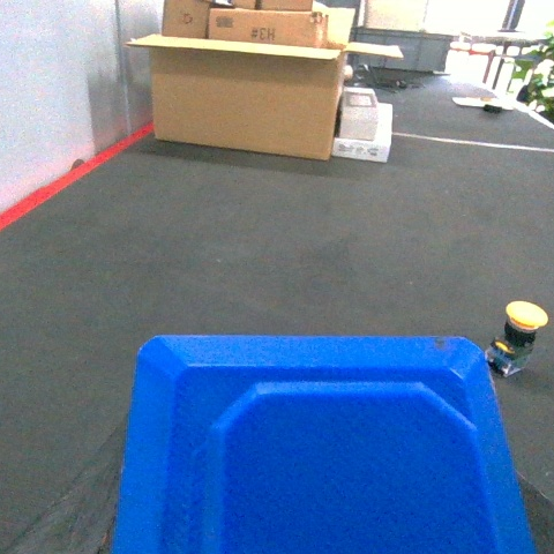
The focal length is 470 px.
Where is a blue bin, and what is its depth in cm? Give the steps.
Pixel: (320, 451)
Opposite edges: (126, 444), (508, 444)
Size in the image = 508 - 126 = 382 px
True size: about 5.5 cm
Distance from the camera = focal length * true size / size in the image = 470 * 5.5 / 382 = 6.8 cm
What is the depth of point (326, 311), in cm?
61.3
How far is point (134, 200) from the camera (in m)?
0.895
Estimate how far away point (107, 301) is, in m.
0.611
